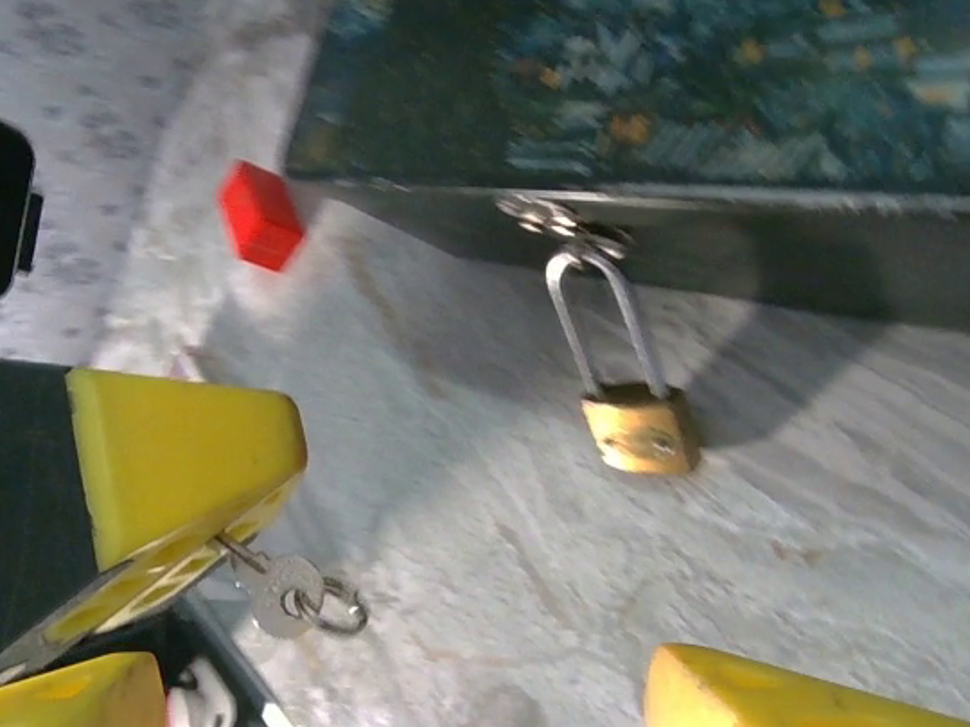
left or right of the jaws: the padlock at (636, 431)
right
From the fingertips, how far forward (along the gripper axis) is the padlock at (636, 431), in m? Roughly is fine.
around 0.11 m
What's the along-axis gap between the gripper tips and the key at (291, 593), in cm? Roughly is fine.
around 3 cm
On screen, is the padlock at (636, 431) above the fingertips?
yes
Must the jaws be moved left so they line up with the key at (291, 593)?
yes
